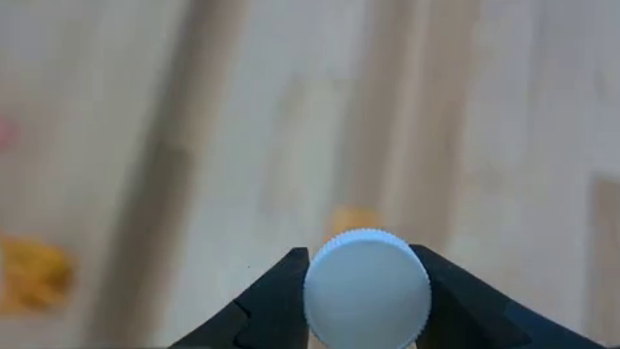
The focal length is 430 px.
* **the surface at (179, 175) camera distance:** 296 mm.
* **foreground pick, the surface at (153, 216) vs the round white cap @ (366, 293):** The round white cap @ (366, 293).
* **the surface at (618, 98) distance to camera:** 292 mm.
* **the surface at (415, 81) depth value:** 305 mm.
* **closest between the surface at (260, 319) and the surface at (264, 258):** The surface at (260, 319).
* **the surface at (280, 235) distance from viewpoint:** 280 mm.
